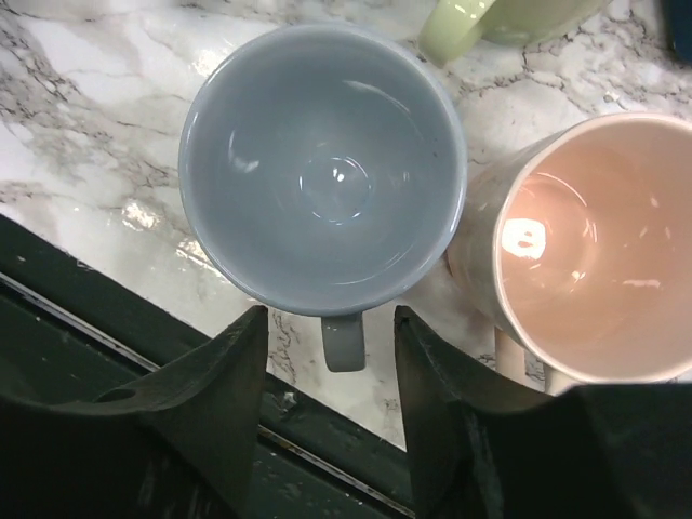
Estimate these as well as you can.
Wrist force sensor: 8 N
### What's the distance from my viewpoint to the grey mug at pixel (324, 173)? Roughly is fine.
0.15 m

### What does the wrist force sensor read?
8 N

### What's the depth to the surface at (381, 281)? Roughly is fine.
0.13 m

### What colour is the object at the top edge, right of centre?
Light green

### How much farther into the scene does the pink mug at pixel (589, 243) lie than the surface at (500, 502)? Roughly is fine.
0.16 m

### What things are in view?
Three cups or mugs, part of a dark blue object, a marbled surface, a dark green surface beside it and two black gripper fingers are in view.

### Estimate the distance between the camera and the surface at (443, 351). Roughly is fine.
0.10 m

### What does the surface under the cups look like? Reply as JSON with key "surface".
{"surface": "white marble pattern with grey veins"}

